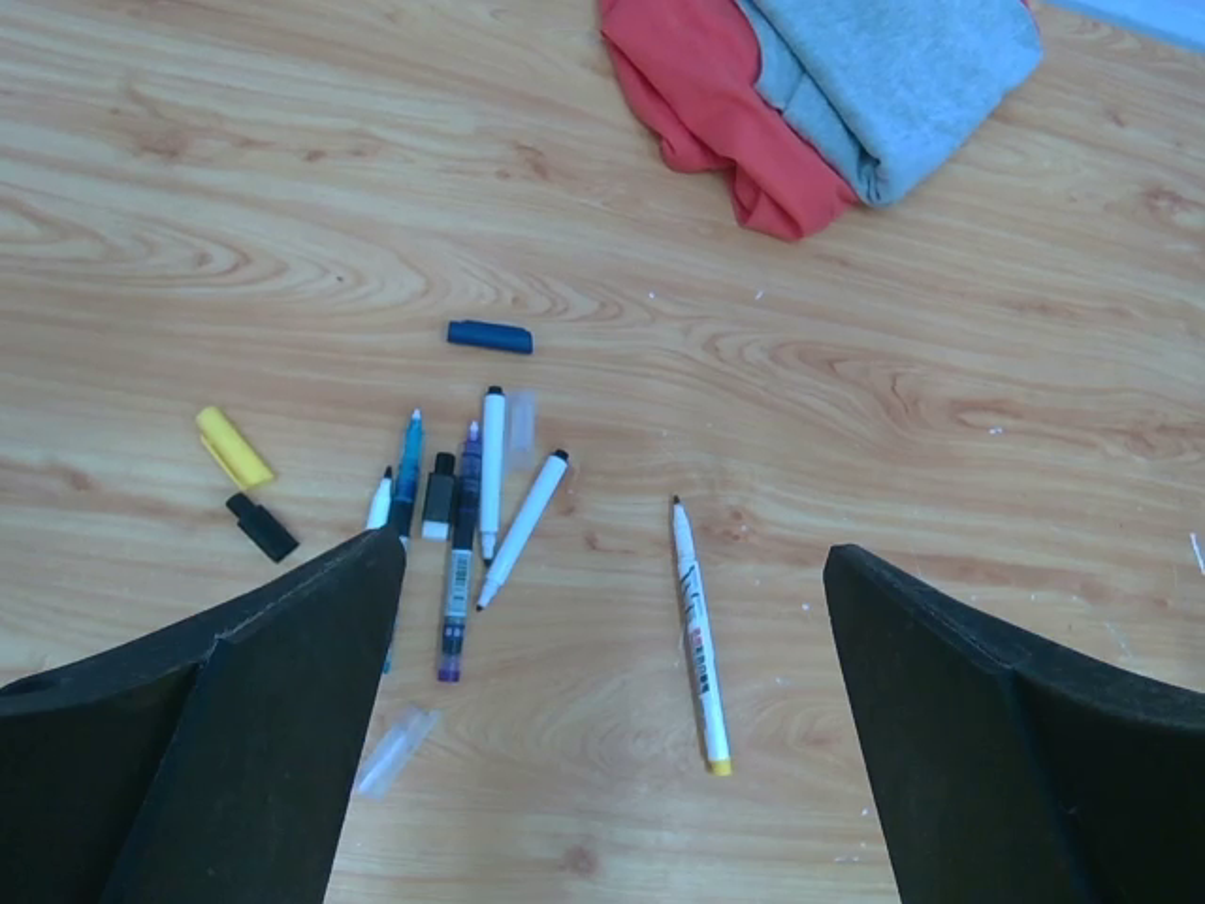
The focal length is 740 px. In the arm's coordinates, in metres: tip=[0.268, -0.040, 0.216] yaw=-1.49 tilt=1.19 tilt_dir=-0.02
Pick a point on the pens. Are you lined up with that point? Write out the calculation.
Pens: pixel (469, 509)
Where the gripper would land if lowered straight down: (505, 626)
Offset right in the picture: about -0.021 m
Offset up in the picture: about 0.051 m
Picture right, in the arm's axes = (cos(yaw), sin(yaw)) = (cos(-1.49), sin(-1.49)) = (0.081, -0.997)
Picture up, in the arm's axes = (-sin(yaw), cos(yaw)) = (0.997, 0.081)
Move = offset right * picture right + offset up * picture up = -0.021 * (0.081, -0.997) + 0.051 * (0.997, 0.081) = (0.049, 0.025) m
Target = tip + move = (0.268, -0.040) + (0.049, 0.025) = (0.317, -0.015) m
Distance to move = sqrt(0.049^2 + 0.025^2) = 0.055 m
Lined up (within 0.02 m)? 0.055 >= 0.02, so no
